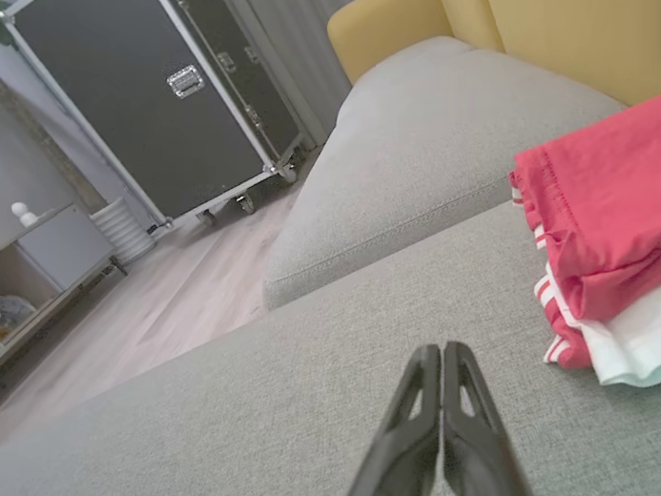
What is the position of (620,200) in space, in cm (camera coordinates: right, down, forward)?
(13.0, -2.3, 19.6)

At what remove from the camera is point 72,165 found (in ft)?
10.94

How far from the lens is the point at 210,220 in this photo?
10.234 feet

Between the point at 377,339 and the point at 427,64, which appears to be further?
the point at 427,64

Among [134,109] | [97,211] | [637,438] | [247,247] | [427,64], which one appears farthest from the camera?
[97,211]

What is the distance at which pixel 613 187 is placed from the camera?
20.6 centimetres

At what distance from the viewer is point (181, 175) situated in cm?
278.3

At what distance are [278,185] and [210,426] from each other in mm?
2836

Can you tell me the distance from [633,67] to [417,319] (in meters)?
0.50

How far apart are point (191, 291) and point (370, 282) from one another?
1853 millimetres

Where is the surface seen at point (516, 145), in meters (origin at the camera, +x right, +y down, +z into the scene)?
(0.225, -0.127, 0.564)

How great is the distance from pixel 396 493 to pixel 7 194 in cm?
359.5

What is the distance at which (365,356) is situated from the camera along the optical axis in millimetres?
275

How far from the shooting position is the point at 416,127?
2.695 ft

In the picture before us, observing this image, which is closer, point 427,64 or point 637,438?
point 637,438

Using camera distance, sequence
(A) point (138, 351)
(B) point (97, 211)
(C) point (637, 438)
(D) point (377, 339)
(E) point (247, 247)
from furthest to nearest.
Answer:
(B) point (97, 211) → (E) point (247, 247) → (A) point (138, 351) → (D) point (377, 339) → (C) point (637, 438)

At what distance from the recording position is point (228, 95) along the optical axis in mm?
2604

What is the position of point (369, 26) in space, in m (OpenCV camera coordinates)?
(0.215, -1.126, 2.603)

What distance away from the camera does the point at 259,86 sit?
10.215 ft

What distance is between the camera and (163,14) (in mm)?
2485

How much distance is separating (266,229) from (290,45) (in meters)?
1.72

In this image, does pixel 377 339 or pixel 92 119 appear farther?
pixel 92 119

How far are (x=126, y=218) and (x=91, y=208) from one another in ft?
0.71
